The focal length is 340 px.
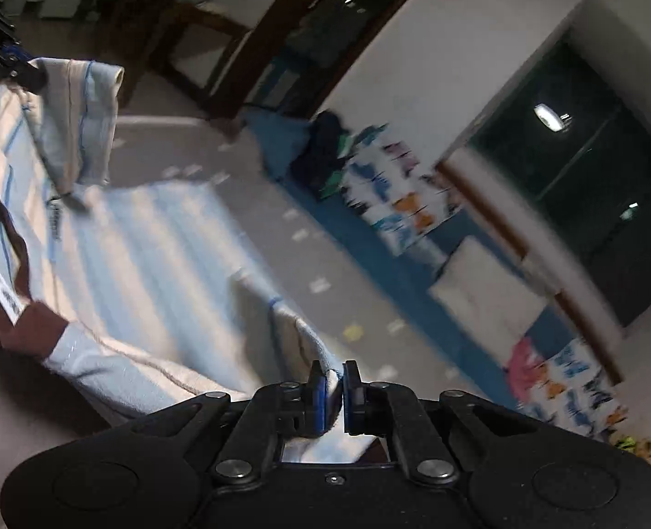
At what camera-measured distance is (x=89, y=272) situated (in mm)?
268

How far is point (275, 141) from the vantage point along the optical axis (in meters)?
1.344

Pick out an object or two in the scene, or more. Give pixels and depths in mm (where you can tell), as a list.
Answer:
- sleeve (80,127)
- striped shirt (152,264): 324 mm

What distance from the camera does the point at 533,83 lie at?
6.465ft

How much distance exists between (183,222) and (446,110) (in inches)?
72.67

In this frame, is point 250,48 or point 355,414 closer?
point 355,414

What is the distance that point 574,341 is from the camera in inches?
61.07

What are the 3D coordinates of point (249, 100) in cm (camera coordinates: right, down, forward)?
(-72.4, -156.7, 294.6)

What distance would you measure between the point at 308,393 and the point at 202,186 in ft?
1.428

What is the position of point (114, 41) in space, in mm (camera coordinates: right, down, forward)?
(-2124, -2285, 2406)

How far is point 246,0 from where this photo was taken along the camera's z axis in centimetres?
204.4

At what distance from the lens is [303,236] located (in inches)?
22.51

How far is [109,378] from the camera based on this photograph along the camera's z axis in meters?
0.147

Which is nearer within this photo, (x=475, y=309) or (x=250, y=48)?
(x=475, y=309)

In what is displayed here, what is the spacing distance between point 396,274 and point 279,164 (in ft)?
2.307

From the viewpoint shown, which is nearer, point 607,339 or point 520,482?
point 520,482

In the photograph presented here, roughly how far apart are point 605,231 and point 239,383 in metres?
2.860

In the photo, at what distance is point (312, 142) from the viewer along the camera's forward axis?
1.443m
